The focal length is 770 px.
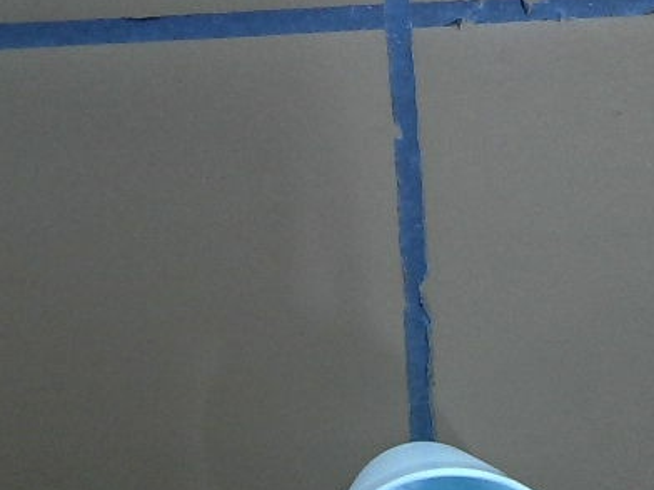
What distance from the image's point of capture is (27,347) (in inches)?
11.18

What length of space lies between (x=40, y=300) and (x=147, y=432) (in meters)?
0.06

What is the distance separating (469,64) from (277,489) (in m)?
0.17

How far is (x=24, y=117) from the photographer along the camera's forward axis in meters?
0.29

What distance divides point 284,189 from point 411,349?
0.244 ft

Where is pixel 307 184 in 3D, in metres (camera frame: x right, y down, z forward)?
(-0.007, -0.022, 0.284)

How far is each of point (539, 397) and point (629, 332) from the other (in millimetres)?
41

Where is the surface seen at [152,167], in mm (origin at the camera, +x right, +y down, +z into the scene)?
(-64, -29, 285)

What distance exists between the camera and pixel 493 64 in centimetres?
28.3

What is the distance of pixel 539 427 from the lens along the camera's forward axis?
0.913ft

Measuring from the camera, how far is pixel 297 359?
28.1 cm

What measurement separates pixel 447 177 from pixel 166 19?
12.1cm

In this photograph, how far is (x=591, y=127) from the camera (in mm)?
282

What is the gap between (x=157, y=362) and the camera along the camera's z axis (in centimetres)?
28.3

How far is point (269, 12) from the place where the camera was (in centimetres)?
28.6

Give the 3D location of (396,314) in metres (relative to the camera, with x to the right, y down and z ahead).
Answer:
(0.025, 0.025, 0.281)

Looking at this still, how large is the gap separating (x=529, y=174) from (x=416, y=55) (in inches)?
2.41

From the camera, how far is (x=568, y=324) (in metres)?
0.28
